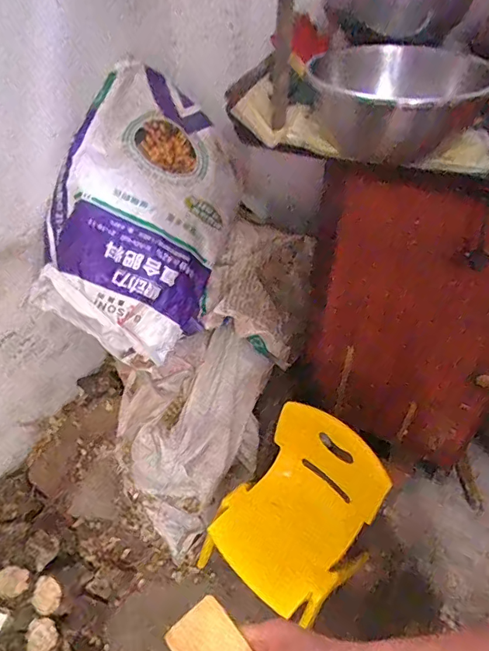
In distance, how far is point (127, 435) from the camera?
126.7 cm

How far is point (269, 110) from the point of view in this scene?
0.83 metres

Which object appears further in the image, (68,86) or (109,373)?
(109,373)

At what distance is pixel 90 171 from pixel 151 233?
191 mm

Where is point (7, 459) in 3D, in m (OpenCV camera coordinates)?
(-0.625, 0.355, 1.244)

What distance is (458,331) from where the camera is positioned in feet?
3.46

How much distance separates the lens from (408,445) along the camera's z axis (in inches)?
53.91

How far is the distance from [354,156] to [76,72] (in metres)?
0.70

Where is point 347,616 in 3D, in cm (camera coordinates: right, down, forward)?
(27.9, 78.7, 120.7)

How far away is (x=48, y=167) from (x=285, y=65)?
603mm

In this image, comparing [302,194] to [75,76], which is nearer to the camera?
[75,76]

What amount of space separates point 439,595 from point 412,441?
410 mm

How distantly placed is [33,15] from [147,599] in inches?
52.51

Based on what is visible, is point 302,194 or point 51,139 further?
point 302,194

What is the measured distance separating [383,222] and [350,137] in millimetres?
218

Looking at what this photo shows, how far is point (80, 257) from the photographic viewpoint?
41.32 inches

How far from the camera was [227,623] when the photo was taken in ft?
1.37

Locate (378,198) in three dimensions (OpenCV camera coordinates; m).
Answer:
(0.252, -0.237, 0.857)

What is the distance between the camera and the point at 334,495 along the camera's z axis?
3.432ft

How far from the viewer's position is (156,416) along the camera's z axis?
1.25 m

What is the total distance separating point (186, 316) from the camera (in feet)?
3.85
